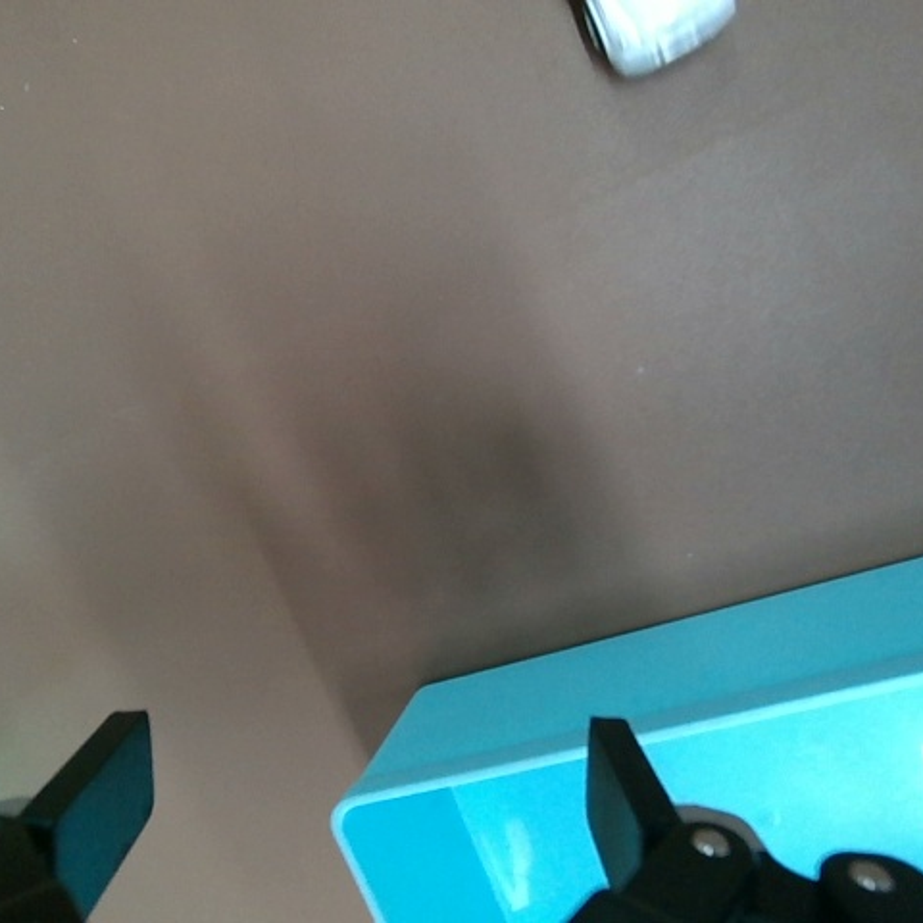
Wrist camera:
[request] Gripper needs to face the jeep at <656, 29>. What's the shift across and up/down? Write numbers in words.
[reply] Right by four inches; up by eight inches.
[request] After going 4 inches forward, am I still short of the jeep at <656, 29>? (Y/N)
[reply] Y.
